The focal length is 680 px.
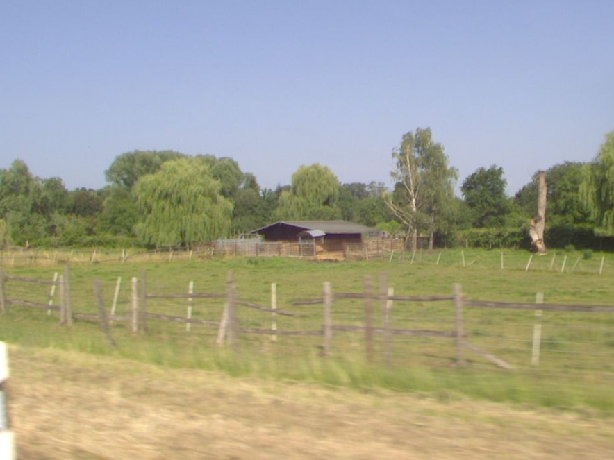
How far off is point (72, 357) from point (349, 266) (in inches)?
1914

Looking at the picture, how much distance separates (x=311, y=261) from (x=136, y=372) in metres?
57.1

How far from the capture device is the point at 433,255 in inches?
2737

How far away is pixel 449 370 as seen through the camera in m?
11.7

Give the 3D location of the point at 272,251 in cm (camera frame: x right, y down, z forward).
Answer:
(-355, 227, 7450)

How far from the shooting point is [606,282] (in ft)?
129

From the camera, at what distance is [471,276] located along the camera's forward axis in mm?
45983

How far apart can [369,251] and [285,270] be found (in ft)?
61.5

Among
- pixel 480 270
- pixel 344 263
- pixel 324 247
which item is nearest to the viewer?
pixel 480 270

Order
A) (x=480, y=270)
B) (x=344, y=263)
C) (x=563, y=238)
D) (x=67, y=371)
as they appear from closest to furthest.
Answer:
1. (x=67, y=371)
2. (x=480, y=270)
3. (x=344, y=263)
4. (x=563, y=238)

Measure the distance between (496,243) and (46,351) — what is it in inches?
2788

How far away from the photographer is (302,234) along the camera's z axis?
239 ft

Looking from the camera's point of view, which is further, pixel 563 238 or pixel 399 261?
pixel 563 238

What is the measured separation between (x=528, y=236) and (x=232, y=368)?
70.4 m

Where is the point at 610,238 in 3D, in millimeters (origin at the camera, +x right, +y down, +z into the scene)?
(32345, 840, 70142)

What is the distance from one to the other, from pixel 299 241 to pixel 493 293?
46399 millimetres

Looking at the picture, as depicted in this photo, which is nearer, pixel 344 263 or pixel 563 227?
pixel 344 263

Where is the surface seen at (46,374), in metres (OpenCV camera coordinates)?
(-3.38, 1.82, 9.22)

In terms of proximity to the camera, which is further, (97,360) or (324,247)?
(324,247)

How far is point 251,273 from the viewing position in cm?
5482

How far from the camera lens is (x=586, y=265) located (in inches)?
2107

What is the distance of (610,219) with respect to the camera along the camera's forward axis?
6393 cm

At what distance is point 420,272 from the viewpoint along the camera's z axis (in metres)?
51.7
